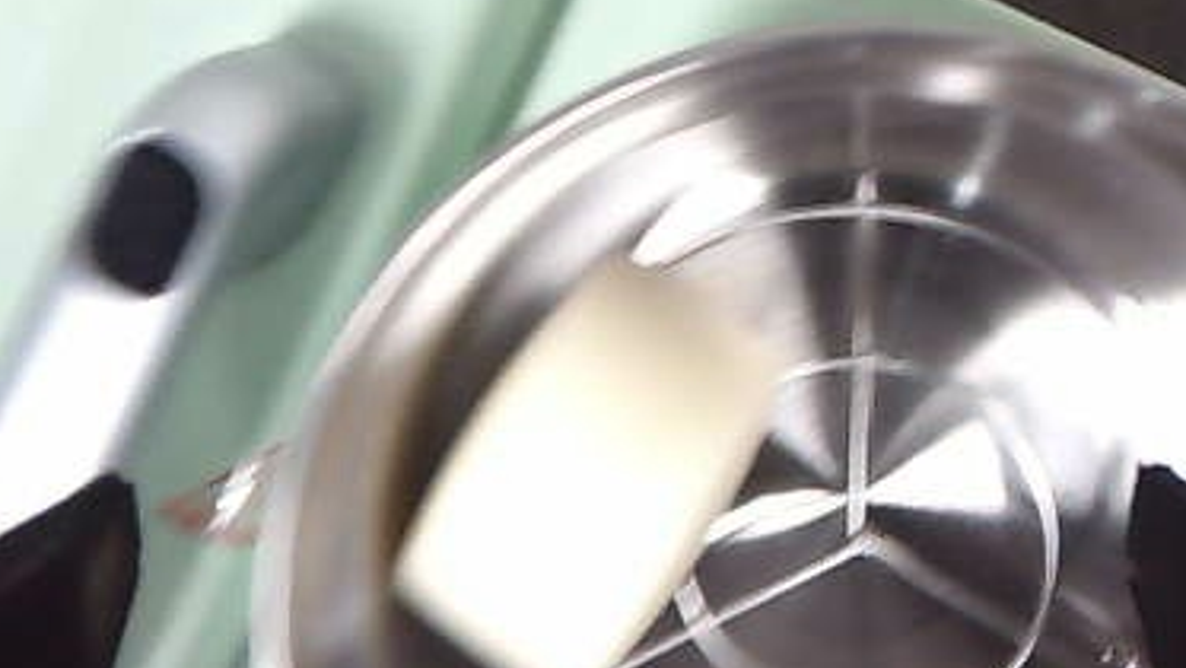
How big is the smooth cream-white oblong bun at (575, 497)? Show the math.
Physical span ≈ 6.1 cm
Edge pixels: (464, 650), (715, 306)
Span in pixels = sqrt((715 - 464)^2 + (650 - 306)^2) = 426 px
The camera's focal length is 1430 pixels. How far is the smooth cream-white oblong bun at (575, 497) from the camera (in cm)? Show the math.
Distance from the camera = focal length * physical span / span in pixels = 1430 * 6.1 / 426 = 20.5 cm
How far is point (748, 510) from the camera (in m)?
0.232
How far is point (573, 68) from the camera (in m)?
0.251
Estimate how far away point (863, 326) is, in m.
0.225
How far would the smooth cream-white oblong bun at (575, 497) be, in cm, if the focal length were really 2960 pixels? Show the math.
Distance from the camera = focal length * physical span / span in pixels = 2960 * 6.1 / 426 = 42.4 cm
